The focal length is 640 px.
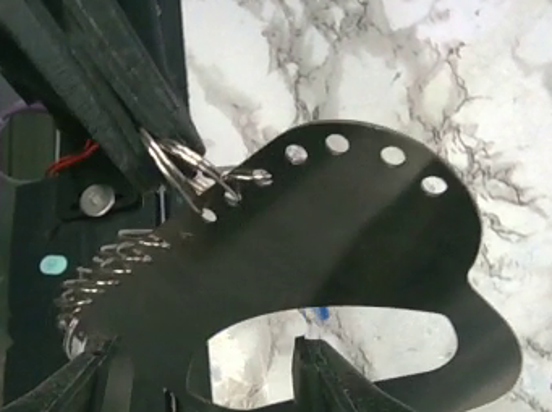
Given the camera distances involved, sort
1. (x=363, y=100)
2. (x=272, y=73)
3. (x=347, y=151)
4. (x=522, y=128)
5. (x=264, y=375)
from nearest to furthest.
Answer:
(x=347, y=151) → (x=264, y=375) → (x=522, y=128) → (x=363, y=100) → (x=272, y=73)

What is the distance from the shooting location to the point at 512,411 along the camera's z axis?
366 mm

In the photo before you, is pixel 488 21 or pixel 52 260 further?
pixel 488 21

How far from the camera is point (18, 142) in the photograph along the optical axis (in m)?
0.557

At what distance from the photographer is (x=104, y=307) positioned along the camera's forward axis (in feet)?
0.573

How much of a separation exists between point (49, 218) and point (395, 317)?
285 millimetres

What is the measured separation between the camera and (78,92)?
126 millimetres

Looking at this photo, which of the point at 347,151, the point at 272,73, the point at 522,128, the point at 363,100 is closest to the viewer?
the point at 347,151

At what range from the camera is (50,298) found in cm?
46.6

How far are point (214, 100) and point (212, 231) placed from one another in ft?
1.347

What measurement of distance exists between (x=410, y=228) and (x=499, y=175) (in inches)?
13.60

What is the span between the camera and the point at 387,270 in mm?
133

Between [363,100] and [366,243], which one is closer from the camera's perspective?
[366,243]

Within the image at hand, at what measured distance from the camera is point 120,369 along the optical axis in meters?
0.135

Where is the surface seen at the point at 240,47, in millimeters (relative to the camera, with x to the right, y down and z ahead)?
(-31, -135, 559)

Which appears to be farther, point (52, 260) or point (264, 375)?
point (52, 260)

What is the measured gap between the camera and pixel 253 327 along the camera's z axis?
425 mm

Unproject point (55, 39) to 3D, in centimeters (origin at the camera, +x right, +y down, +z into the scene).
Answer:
(-4.3, -3.2, 12.4)

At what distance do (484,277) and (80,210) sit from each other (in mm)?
305

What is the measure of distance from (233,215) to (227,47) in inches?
17.89

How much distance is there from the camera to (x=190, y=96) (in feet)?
1.783

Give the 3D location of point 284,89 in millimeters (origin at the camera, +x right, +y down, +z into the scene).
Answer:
(6, -93, 525)
